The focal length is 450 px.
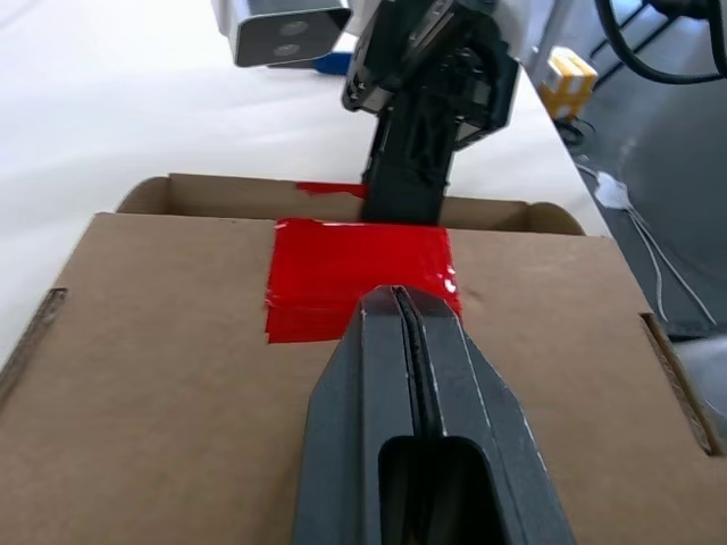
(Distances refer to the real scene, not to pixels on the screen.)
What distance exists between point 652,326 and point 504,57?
87mm

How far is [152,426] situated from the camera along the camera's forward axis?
8.2 cm

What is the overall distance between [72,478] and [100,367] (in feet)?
0.073

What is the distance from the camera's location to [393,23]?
0.447ft

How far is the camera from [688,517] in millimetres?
82

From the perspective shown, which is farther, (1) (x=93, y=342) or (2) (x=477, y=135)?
(2) (x=477, y=135)

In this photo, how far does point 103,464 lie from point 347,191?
0.093m

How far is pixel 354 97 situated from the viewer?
153 mm

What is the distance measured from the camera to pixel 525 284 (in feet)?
0.376

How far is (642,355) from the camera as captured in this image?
0.340 feet

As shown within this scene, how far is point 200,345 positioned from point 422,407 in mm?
54

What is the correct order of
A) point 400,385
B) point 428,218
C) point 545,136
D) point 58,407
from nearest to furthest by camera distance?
point 400,385 < point 58,407 < point 428,218 < point 545,136

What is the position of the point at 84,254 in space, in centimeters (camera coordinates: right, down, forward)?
(-6.8, -0.4, 11.1)

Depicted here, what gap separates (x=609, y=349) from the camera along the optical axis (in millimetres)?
104

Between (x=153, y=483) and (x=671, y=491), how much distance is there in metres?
0.096

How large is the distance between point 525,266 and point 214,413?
85 millimetres

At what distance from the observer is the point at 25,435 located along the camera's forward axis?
0.263ft

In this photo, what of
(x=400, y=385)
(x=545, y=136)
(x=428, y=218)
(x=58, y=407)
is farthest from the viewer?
(x=545, y=136)

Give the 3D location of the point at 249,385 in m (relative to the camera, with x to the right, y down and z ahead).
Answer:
(-0.022, 0.023, 0.088)

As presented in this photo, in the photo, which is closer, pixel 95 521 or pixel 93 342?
pixel 95 521

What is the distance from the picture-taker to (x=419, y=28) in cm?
13.2

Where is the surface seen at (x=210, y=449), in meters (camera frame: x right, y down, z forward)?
(-0.027, 0.032, 0.079)

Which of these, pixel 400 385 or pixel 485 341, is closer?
pixel 400 385
